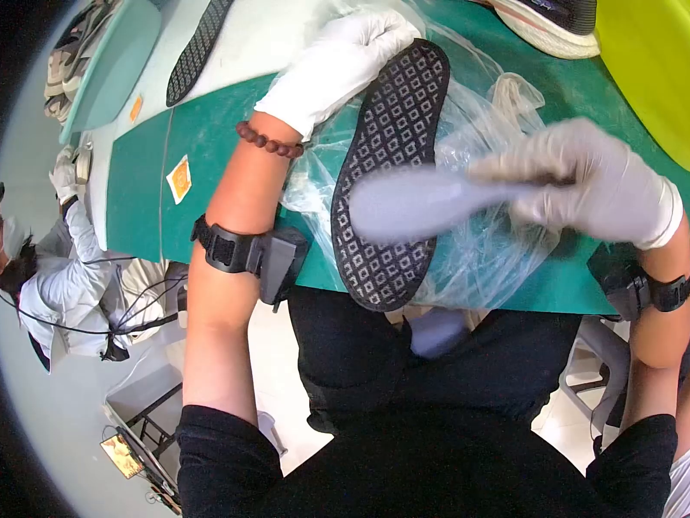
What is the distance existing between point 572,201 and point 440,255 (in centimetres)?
11.8

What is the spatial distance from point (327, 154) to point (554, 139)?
0.184 meters

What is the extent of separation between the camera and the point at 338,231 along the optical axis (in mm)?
227

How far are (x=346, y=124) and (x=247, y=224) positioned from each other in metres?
0.124

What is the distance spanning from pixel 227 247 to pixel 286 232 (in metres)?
0.052

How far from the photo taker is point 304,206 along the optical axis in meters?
0.240

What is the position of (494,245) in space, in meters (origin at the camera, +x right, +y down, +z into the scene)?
(0.124, -0.011, 0.195)

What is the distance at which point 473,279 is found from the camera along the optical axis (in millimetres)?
206

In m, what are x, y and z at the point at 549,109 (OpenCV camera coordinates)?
(0.176, -0.137, 0.155)

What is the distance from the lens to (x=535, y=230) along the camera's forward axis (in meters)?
0.181

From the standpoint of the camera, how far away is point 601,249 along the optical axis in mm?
160

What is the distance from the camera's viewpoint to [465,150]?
188 millimetres

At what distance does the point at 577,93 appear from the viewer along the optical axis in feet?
0.457

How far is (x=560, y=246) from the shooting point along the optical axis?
0.174m

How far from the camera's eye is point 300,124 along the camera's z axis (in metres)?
0.177

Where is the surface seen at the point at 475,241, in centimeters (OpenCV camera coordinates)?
(10.7, -1.5, 19.9)
